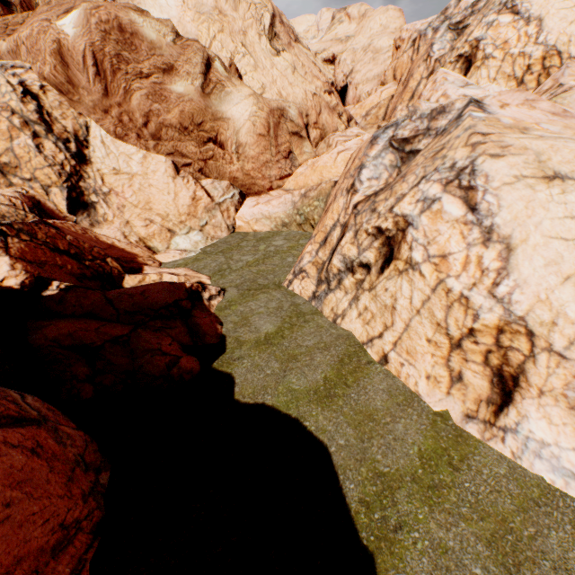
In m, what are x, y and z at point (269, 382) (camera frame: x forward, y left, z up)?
(8.75, 0.53, -2.88)

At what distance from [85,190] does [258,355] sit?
55.2 feet

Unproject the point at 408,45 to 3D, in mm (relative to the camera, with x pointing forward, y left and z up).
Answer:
(42594, -17903, 35872)

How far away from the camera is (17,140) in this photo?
1647 cm

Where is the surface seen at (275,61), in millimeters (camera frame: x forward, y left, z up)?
(25000, 1055, 19648)

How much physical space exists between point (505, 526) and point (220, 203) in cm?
2116

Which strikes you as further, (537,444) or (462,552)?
(537,444)

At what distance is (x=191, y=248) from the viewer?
19125mm

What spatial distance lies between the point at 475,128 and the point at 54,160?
21.5 m

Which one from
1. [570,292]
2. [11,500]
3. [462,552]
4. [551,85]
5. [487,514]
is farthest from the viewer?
[551,85]

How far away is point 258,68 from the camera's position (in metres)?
24.4

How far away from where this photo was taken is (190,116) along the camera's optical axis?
19.9 meters

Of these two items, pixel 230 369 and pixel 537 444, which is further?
pixel 230 369

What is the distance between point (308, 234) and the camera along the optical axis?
770 inches

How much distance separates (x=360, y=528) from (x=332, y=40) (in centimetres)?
8761

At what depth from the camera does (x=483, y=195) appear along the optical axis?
6992 mm

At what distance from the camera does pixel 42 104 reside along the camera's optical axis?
57.3 feet

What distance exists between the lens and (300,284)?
13.1 meters

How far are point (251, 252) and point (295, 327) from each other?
322 inches

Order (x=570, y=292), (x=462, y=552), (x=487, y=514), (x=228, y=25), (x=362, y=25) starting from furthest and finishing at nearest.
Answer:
(x=362, y=25)
(x=228, y=25)
(x=570, y=292)
(x=487, y=514)
(x=462, y=552)

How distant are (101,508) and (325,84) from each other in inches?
1358

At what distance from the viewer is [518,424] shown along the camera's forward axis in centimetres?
664

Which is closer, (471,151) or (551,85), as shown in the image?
(471,151)
